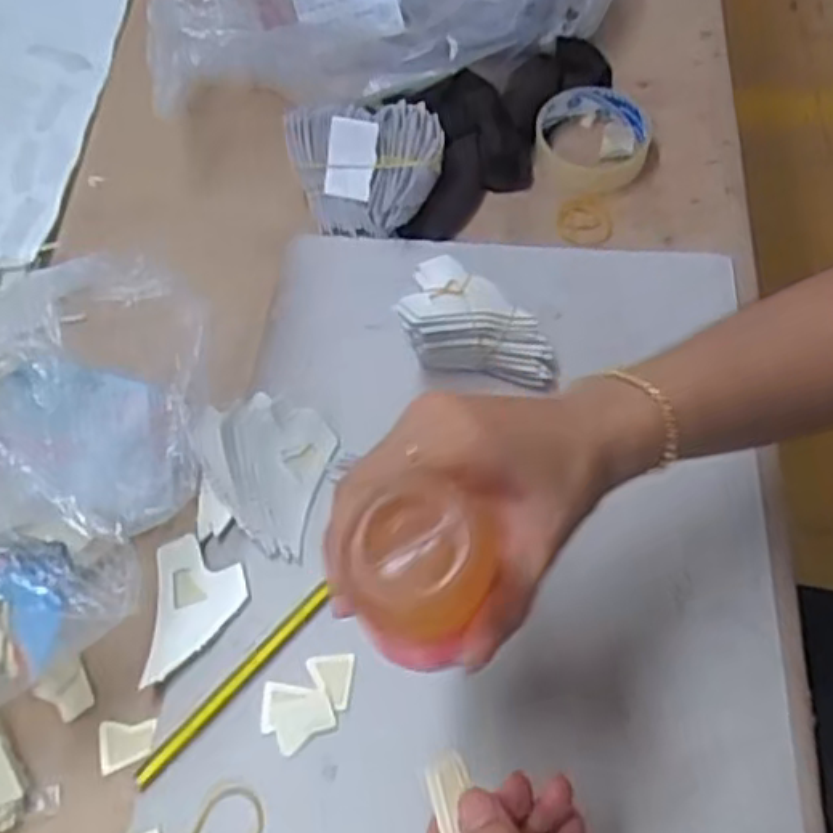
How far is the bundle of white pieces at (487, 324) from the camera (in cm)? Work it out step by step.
Edges: (408, 294), (553, 387)
True span ≈ 10.5 cm
Span in the image = √((553 − 408)² + (387 − 294)²) = 172 px
Focal length ≈ 930 px
Distance from the camera = focal length × true span ÷ span in the image = 930 × 10.5 ÷ 172 = 56.8 cm
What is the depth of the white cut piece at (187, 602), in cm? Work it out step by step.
Edges: (184, 535), (164, 682)
True span ≈ 7.6 cm
Span in the image = √((184 − 164)² + (682 − 535)²) = 148 px
Distance from the camera = focal length × true span ÷ span in the image = 930 × 7.6 ÷ 148 = 47.8 cm
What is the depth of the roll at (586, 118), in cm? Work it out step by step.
Edges: (535, 140), (652, 140)
True span ≈ 8.6 cm
Span in the image = 652 − 535 = 117 px
Distance from the camera = focal length × true span ÷ span in the image = 930 × 8.6 ÷ 117 = 68.4 cm
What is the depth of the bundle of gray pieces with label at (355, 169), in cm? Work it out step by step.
Edges: (287, 148), (444, 148)
True span ≈ 10.8 cm
Span in the image = 444 − 287 = 157 px
Distance from the camera = focal length × true span ÷ span in the image = 930 × 10.8 ÷ 157 = 64.0 cm
